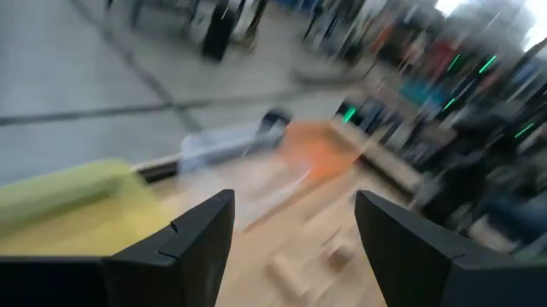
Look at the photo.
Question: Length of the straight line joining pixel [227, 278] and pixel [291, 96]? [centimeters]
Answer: Roughly 312.3 cm.

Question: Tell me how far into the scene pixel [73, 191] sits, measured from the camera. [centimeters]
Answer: 31.2 cm, roughly.

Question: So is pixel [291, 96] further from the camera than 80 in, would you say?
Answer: Yes.

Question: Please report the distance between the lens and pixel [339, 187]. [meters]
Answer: Somewhere near 0.621 m.

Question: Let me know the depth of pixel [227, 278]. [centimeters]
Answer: I'd estimate 34.4 cm.

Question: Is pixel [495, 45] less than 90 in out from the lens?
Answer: No.

